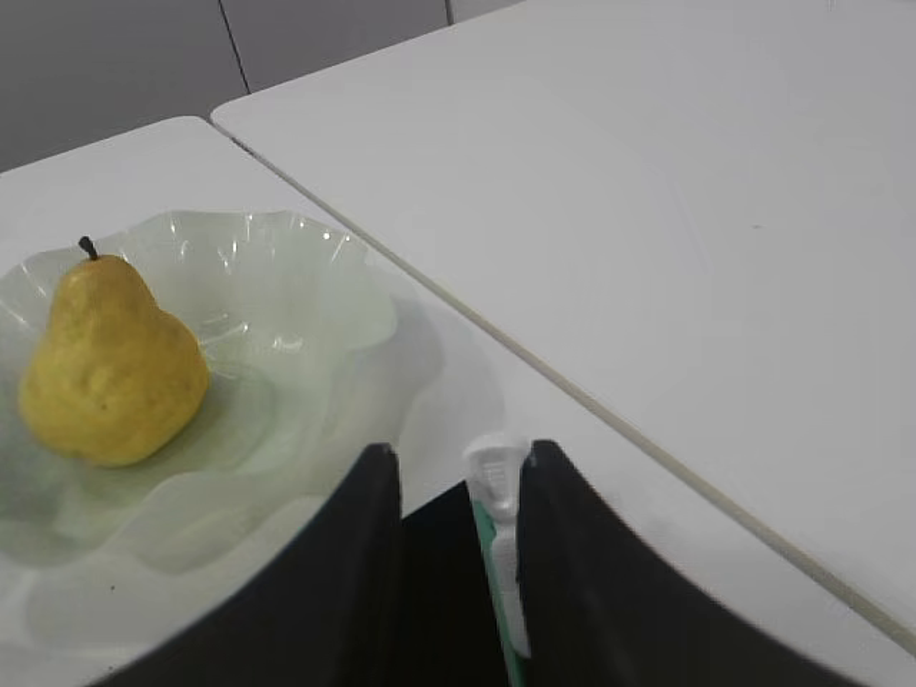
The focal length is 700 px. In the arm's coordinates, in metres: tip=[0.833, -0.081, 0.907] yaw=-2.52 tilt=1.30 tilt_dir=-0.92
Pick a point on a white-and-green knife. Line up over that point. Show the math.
White-and-green knife: pixel (497, 517)
Going straight down, the gripper lands at: (473, 623)
Error right in the picture: about 0.007 m
Error up in the picture: about 0.013 m
Picture right, in the arm's axes = (cos(yaw), sin(yaw)) = (cos(-2.52), sin(-2.52)) = (-0.813, -0.582)
Picture up, in the arm's axes = (-sin(yaw), cos(yaw)) = (0.582, -0.813)
Move = error right * picture right + error up * picture up = 0.007 * (-0.813, -0.582) + 0.013 * (0.582, -0.813) = (0.002, -0.015) m
Goal = tip + move = (0.833, -0.081) + (0.002, -0.015) = (0.835, -0.096) m
Length of the move = sqrt(0.002^2 + (-0.015)^2) = 0.015 m
Already lined up (within 0.02 m)? 0.015 < 0.02, so yes
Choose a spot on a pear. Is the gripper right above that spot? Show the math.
Pear: pixel (113, 375)
Going straight down, the gripper lands at: (473, 623)
Error right in the picture: about -0.145 m
Error up in the picture: about 0.131 m
Picture right, in the arm's axes = (cos(yaw), sin(yaw)) = (cos(-2.52), sin(-2.52)) = (-0.813, -0.582)
Picture up, in the arm's axes = (-sin(yaw), cos(yaw)) = (0.582, -0.813)
Move = error right * picture right + error up * picture up = -0.145 * (-0.813, -0.582) + 0.131 * (0.582, -0.813) = (0.194, -0.022) m
Goal = tip + move = (0.833, -0.081) + (0.194, -0.022) = (1.027, -0.103) m
Length of the move = sqrt(0.194^2 + (-0.022)^2) = 0.195 m
Lined up (within 0.02 m)? 0.195 >= 0.02, so no
